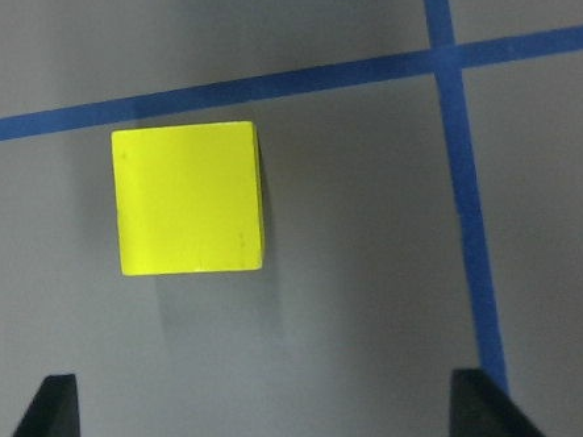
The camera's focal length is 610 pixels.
estimated width of the block: 4.9 cm
camera depth of the block: 20.9 cm
